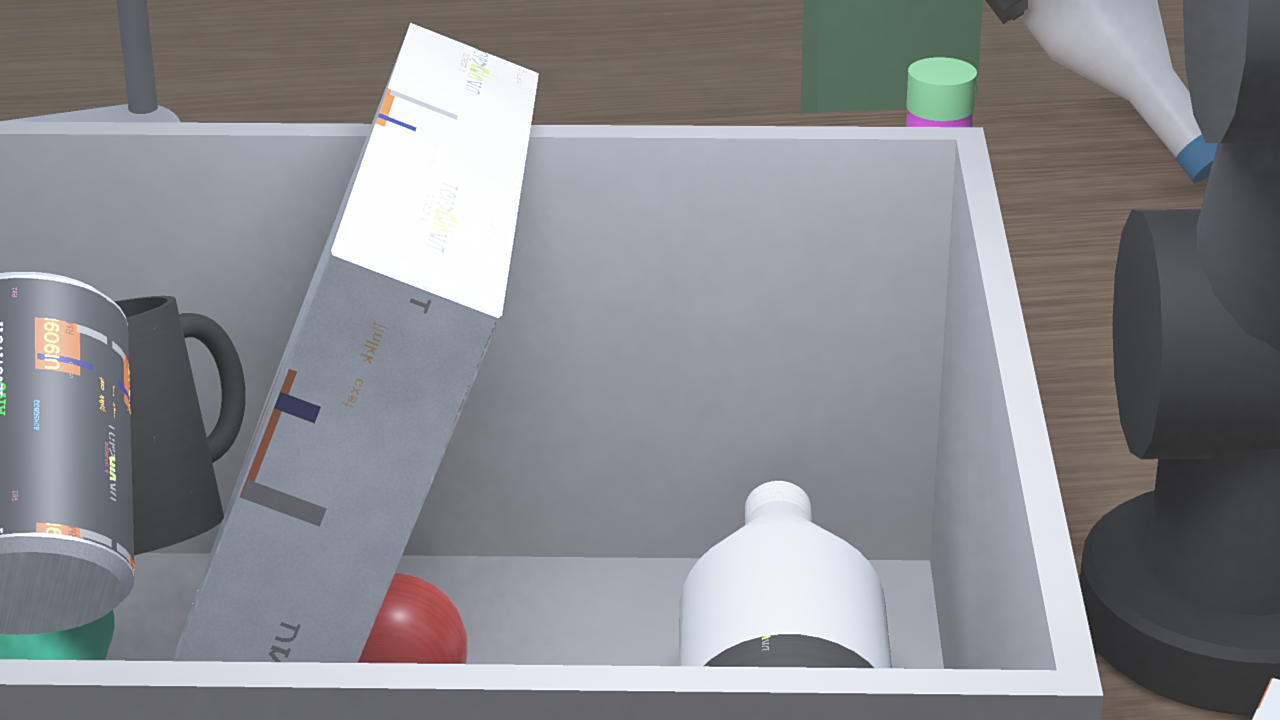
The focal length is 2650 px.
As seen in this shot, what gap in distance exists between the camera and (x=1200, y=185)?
5.196ft

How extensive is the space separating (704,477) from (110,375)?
36.1 centimetres

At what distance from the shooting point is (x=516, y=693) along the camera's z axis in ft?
2.617

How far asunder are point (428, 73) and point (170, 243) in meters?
0.168

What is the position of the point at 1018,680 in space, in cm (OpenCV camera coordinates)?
(11.4, 9.7, 80.0)

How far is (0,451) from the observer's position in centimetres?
89.3

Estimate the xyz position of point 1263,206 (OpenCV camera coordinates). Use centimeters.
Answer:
(23.9, -5.9, 101.6)

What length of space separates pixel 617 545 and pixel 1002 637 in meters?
0.323

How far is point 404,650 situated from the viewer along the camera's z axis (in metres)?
1.026

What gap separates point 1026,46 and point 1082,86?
0.152m

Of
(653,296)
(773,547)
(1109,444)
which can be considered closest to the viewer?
(773,547)

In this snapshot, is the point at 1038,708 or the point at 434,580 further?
the point at 434,580

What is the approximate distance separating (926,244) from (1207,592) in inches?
7.63

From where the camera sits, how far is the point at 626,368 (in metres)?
1.189

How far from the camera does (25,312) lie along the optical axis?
0.921m

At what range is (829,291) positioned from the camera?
3.828ft

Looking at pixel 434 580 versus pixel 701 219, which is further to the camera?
pixel 434 580

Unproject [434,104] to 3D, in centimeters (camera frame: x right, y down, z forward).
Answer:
(-8.0, -9.9, 103.0)

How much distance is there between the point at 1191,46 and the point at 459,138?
0.921 feet

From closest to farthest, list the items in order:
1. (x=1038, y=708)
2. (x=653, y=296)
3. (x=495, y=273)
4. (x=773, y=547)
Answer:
(x=1038, y=708)
(x=495, y=273)
(x=773, y=547)
(x=653, y=296)

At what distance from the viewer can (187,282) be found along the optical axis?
117.2 centimetres

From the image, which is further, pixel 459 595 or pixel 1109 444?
pixel 1109 444

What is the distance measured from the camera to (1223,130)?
0.957 m
